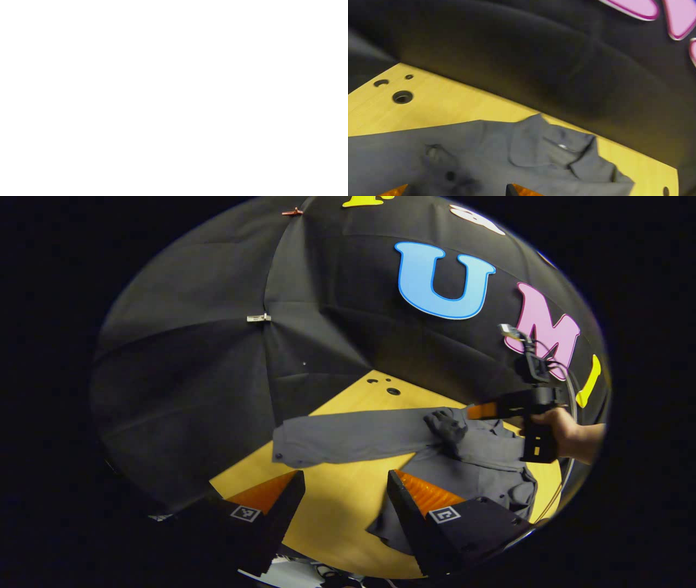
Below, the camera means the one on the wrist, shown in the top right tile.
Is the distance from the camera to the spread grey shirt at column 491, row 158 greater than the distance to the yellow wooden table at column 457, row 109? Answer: no
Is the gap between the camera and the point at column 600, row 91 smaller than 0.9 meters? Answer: yes
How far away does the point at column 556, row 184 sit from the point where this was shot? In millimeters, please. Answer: roughly 308 millimeters
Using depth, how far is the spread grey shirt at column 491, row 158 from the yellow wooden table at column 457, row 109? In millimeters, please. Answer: roughly 172 millimeters
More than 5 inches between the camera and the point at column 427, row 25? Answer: yes
